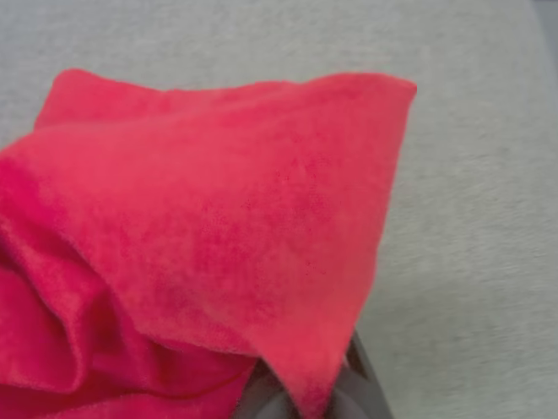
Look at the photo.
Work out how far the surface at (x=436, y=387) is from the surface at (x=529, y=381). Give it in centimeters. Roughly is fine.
Roughly 4 centimeters.
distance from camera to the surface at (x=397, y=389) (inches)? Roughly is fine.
Roughly 7 inches.
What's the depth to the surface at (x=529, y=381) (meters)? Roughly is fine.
Roughly 0.18 meters.
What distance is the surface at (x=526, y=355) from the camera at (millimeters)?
Roughly 183 millimeters.
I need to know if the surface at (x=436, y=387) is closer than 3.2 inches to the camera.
No.
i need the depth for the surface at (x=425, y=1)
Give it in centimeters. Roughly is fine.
Roughly 26 centimeters.
